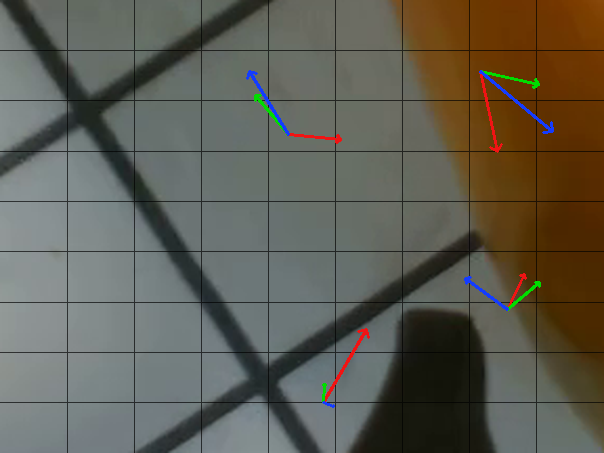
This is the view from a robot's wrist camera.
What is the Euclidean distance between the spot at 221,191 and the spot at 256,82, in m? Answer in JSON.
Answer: {"result_m": 0.014}
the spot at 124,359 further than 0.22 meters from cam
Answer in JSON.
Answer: {"result": false}
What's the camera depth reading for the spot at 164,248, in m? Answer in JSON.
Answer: {"result_m": 0.152}
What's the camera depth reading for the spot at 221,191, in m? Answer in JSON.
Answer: {"result_m": 0.151}
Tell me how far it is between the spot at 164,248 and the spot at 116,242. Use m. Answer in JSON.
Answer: {"result_m": 0.006}
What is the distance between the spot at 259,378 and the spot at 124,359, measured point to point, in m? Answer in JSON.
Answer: {"result_m": 0.016}
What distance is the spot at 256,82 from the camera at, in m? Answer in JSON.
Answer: {"result_m": 0.150}
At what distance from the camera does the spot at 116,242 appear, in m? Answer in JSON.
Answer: {"result_m": 0.152}
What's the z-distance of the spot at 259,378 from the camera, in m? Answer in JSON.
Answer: {"result_m": 0.153}
